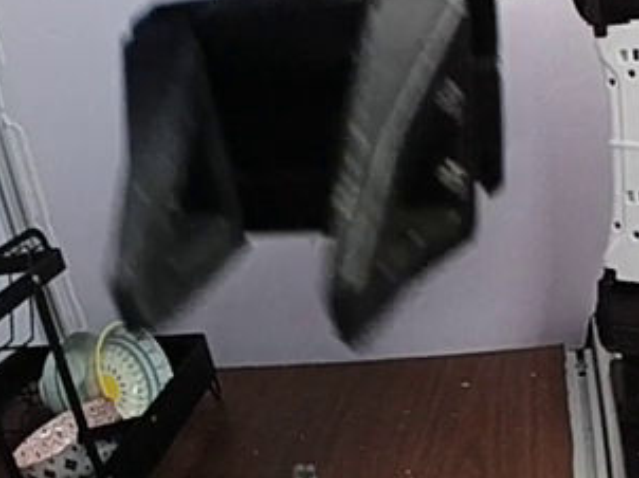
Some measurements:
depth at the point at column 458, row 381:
28.6 in.
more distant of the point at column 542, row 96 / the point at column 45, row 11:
The point at column 45, row 11.
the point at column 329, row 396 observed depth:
29.4 in.
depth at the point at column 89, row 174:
35.7 in.
